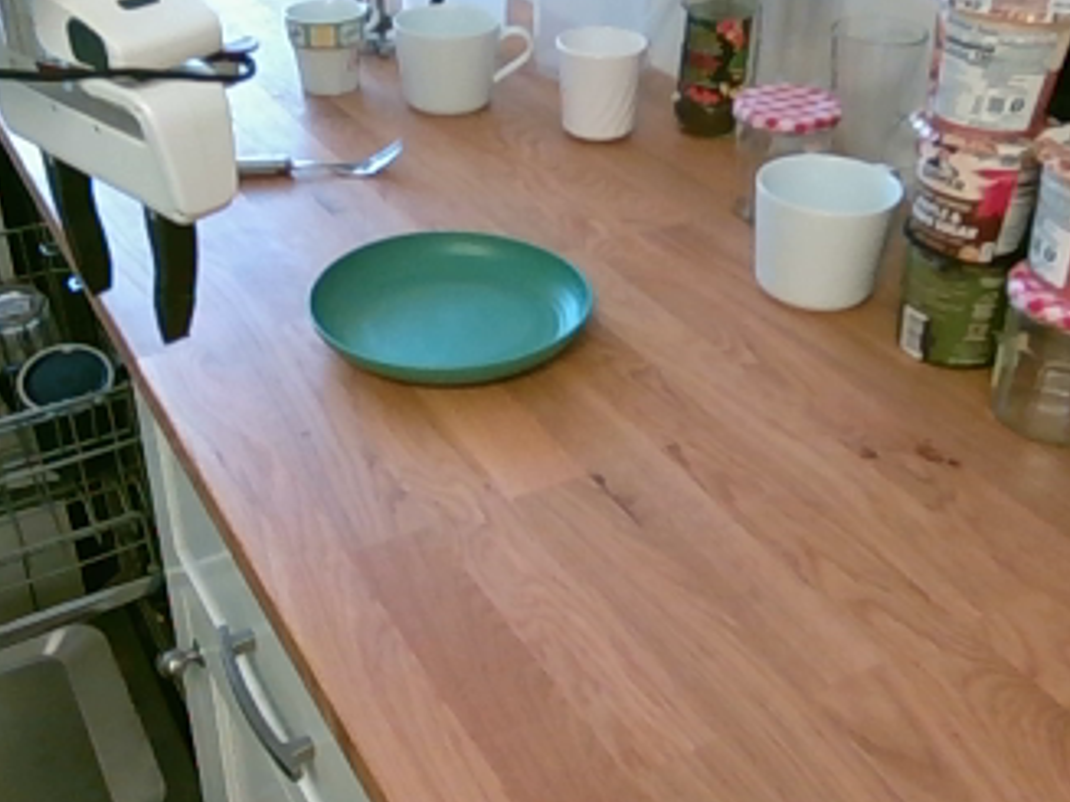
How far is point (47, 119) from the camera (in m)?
0.728
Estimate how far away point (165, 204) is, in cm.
66.6
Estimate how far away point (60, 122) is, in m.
0.718
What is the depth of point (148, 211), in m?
0.698
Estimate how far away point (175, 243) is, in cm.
71.1
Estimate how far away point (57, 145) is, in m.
0.732
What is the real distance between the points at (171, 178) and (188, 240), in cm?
7.5
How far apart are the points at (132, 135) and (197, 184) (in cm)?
4.6
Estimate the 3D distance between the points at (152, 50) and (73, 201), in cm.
17.6
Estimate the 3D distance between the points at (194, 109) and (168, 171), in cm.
3.4
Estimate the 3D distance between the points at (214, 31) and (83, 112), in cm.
10.0
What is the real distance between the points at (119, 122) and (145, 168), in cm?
3.1
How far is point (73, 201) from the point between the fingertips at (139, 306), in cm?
7.4
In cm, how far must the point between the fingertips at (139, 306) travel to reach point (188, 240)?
8.6
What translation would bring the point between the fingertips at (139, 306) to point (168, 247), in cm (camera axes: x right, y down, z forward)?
3.6, -2.9, -7.3
